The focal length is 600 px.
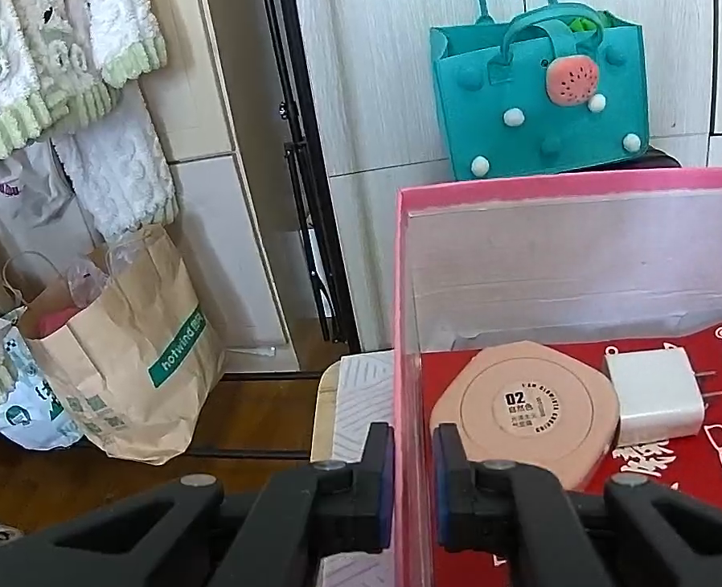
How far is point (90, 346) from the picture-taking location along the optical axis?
86.5 cm

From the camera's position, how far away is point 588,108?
29.58 inches

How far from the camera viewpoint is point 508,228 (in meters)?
0.280

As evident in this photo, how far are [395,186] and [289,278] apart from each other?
1.342 feet

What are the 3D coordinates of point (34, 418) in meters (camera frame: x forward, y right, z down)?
(0.987, -0.612, 0.230)

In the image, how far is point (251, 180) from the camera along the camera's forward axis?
1138 millimetres

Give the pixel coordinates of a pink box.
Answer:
(411, 364)

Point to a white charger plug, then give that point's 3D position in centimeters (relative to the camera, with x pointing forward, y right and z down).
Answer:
(652, 400), at (23.8, 12.7, 4.7)

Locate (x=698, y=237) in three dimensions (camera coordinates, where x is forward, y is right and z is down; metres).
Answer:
(0.273, 0.172, -0.029)

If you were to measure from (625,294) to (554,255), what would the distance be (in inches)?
1.84

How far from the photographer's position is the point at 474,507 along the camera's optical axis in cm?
9.4

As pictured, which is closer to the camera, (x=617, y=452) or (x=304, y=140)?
(x=617, y=452)

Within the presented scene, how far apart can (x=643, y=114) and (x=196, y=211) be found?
2.723ft

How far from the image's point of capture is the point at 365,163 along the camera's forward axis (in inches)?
38.74

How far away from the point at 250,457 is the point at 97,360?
15.02 inches

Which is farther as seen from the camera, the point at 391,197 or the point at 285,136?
the point at 285,136

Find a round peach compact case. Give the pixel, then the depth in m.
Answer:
(523,412), 0.239 m

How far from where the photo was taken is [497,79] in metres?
0.723

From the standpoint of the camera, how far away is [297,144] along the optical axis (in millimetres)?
1017

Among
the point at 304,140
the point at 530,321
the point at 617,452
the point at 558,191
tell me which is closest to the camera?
the point at 617,452
